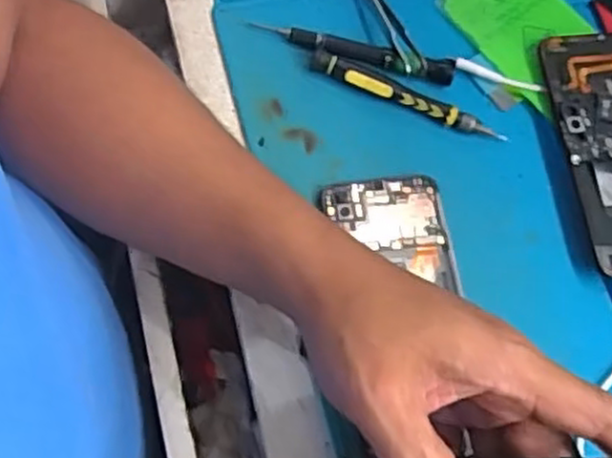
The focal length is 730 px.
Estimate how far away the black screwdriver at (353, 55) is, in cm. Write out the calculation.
Edges: (249, 26), (456, 69)
Actual size across the view ≈ 13.5 cm
Size in pixels = √((456 − 249)² + (69 − 26)²) = 211 px
Distance from the camera = focal length × actual size ÷ size in pixels = 730 × 13.5 ÷ 211 = 46.7 cm
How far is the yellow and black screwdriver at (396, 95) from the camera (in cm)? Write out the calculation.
Edges: (310, 59), (503, 137)
Actual size across the view ≈ 13.1 cm
Size in pixels = √((503 − 310)² + (137 − 59)²) = 208 px
Distance from the camera = focal length × actual size ÷ size in pixels = 730 × 13.1 ÷ 208 = 46.0 cm
